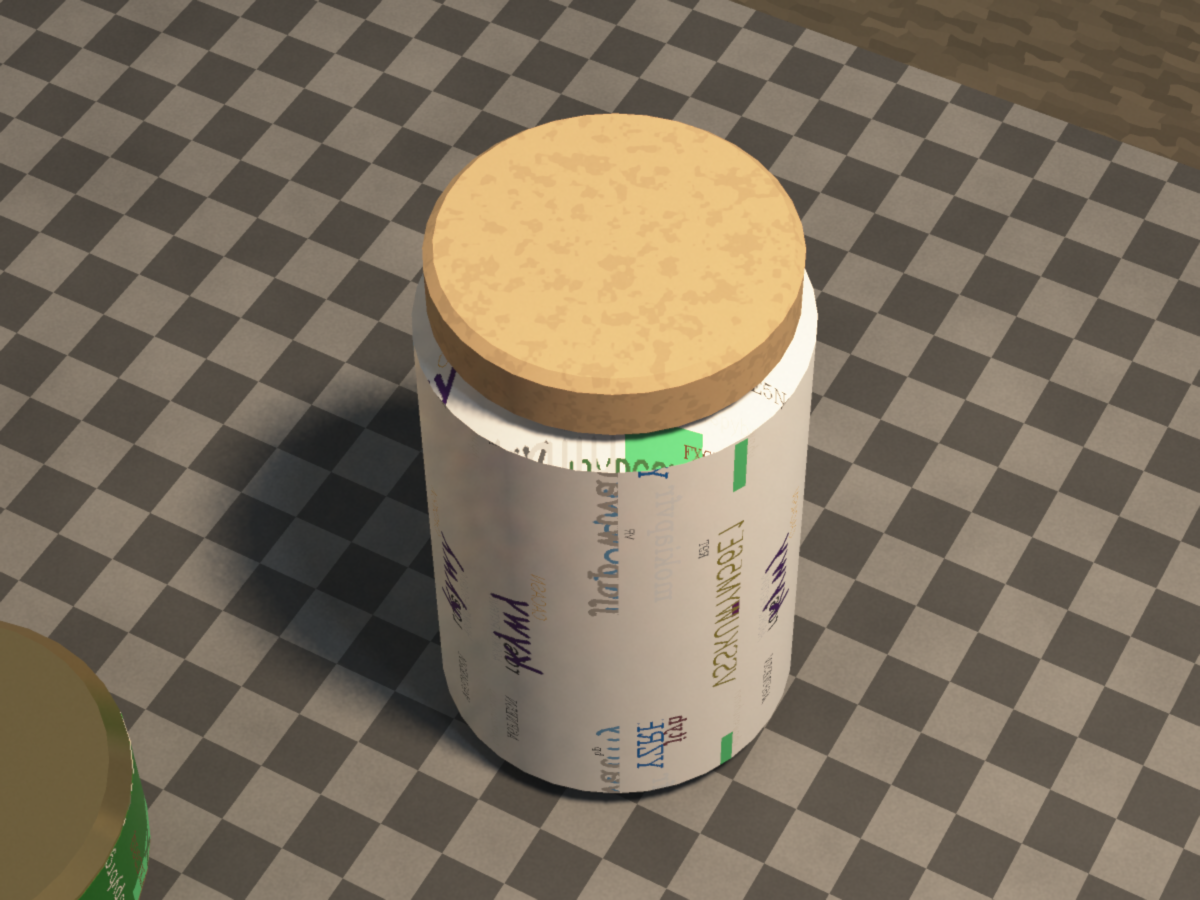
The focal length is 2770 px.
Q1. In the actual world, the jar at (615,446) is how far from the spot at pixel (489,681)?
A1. 8.8 cm

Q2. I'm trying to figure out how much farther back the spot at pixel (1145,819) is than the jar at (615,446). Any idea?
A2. 8.5 cm

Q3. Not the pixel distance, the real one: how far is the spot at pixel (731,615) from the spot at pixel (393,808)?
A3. 9.1 cm

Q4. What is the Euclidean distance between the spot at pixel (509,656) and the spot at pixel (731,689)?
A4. 4.7 cm

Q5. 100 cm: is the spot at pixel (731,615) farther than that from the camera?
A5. No

